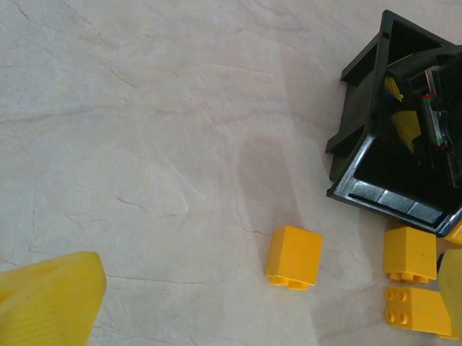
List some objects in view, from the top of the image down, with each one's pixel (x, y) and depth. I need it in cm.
1. yellow toy block: [410, 254], 28.3 cm
2. yellow toy block: [294, 259], 25.0 cm
3. yellow toy block: [414, 308], 26.6 cm

